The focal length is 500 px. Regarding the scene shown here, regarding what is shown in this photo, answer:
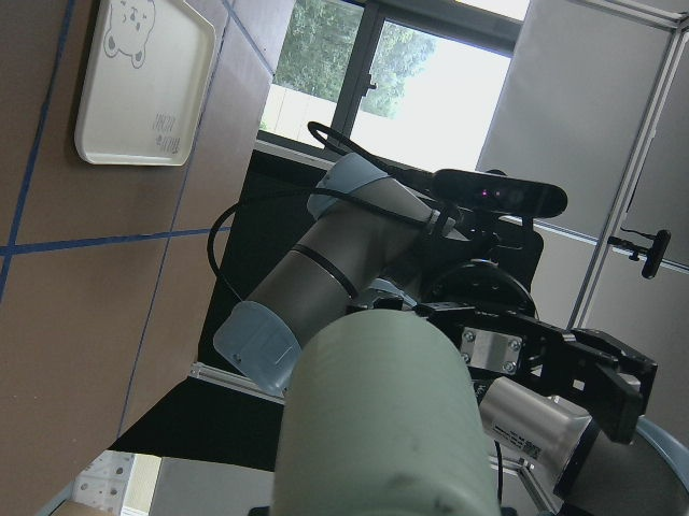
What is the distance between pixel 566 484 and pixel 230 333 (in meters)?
0.332

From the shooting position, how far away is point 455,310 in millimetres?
304

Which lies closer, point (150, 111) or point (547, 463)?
point (547, 463)

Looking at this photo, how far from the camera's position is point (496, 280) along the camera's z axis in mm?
354

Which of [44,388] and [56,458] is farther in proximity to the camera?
[56,458]

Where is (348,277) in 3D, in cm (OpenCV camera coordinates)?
(0.3, 1.4, 41.6)

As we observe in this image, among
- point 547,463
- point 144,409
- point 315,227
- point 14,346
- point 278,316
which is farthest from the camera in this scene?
point 144,409

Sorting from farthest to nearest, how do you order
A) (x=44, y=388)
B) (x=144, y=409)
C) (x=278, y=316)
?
1. (x=144, y=409)
2. (x=44, y=388)
3. (x=278, y=316)

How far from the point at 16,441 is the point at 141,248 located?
31.3 cm

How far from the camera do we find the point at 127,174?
2.195 feet

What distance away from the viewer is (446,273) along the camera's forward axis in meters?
0.366

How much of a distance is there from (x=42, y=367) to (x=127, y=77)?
0.364m

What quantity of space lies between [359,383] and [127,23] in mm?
574

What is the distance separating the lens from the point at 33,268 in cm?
53.2

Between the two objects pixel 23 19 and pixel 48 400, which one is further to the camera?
pixel 48 400

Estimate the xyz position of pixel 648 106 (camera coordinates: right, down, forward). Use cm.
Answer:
(71.5, -36.3, 117.5)

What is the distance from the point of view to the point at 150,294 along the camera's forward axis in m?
0.880

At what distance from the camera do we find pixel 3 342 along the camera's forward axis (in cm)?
51.9

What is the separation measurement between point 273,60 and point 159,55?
60.2 cm

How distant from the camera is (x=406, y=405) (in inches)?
5.11

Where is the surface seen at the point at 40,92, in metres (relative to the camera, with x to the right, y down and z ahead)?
(-0.282, -0.156, 0.462)

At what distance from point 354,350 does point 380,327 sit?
1.4 centimetres

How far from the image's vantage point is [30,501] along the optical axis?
2.206ft
